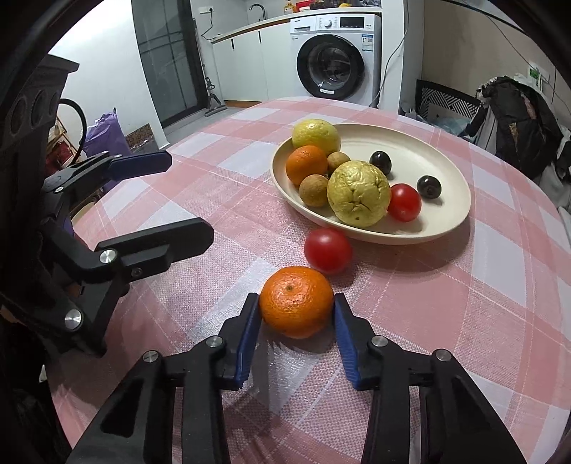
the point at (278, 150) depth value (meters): 0.199
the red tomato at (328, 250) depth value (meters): 0.127
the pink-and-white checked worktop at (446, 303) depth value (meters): 0.118
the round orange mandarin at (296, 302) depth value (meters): 0.104
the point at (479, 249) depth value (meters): 0.140
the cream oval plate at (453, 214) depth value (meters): 0.153
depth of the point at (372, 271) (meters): 0.141
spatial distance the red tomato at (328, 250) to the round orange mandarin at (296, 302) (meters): 0.038
